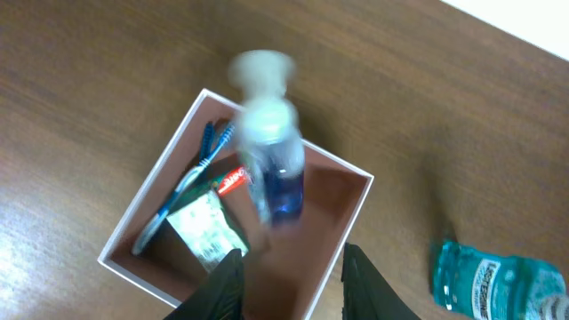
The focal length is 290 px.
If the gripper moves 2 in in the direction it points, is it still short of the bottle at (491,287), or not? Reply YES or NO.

YES

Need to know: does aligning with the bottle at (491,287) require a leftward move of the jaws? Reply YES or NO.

NO

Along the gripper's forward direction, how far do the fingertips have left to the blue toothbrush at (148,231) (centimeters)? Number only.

18.3

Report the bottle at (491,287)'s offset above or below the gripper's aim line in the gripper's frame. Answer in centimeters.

14.7 down

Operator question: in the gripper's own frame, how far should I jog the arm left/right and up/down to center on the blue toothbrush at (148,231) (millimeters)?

149 left; 133 down

